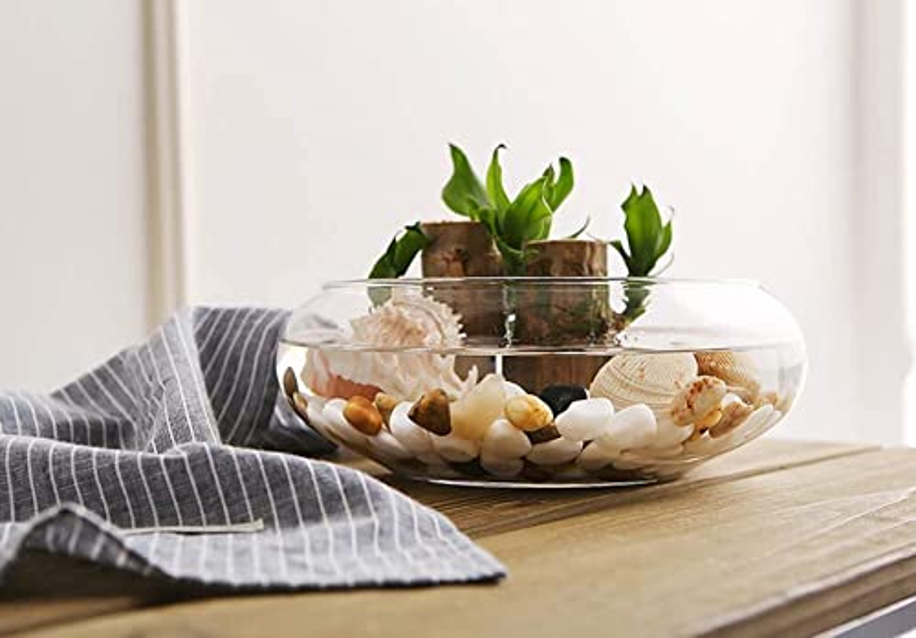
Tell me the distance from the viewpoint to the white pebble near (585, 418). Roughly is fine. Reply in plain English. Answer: The camera is 103 cm from the white pebble near (585, 418).
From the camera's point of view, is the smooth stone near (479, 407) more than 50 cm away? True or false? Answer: True.
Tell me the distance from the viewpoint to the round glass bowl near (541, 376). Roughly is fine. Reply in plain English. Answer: I'd say 103 cm.
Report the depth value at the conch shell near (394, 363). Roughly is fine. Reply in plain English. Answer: Close to 105 cm.
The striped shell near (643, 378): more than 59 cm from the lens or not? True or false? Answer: True.
